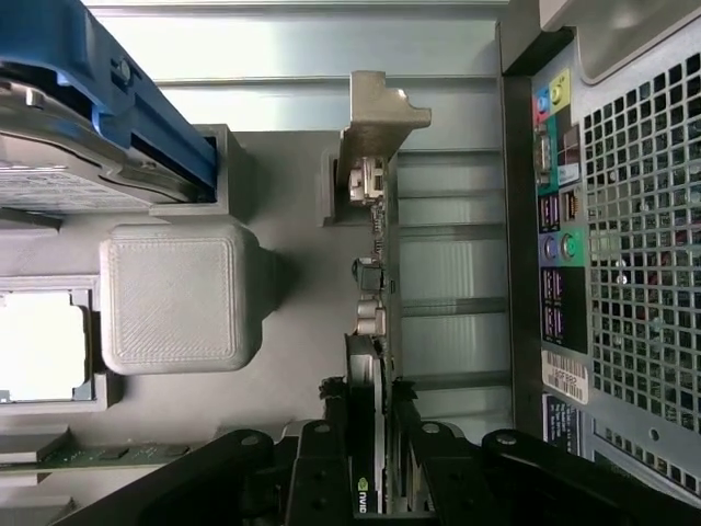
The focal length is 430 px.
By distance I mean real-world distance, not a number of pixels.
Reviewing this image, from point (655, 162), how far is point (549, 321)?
0.09 meters

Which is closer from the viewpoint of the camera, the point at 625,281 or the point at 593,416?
the point at 625,281

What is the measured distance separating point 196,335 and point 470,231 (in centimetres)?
17.6

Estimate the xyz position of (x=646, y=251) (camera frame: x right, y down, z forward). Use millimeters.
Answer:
(100, -6, 143)

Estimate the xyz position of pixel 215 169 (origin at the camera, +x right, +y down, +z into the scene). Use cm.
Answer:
(-5.6, -4.1, 17.8)

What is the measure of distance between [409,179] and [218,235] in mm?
161

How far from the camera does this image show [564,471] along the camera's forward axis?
0.288ft

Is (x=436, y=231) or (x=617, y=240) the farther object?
(x=436, y=231)

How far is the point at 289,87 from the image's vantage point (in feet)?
0.73

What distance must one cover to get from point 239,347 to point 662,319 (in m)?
0.13

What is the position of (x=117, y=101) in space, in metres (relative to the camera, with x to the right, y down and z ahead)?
(-0.051, -0.036, 0.093)

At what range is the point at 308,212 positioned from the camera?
0.722ft

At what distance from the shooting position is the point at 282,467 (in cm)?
9.8

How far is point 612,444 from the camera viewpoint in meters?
0.17

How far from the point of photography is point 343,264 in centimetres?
22.2

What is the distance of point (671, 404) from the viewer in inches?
5.31

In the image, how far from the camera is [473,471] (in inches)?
3.32

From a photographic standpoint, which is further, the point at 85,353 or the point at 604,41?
the point at 85,353

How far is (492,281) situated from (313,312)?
3.75 inches

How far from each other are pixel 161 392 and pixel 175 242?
0.543ft

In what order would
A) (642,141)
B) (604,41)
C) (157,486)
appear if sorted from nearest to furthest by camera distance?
(157,486)
(642,141)
(604,41)

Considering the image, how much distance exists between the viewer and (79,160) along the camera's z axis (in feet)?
0.36

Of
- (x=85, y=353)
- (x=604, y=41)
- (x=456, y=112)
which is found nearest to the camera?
(x=604, y=41)
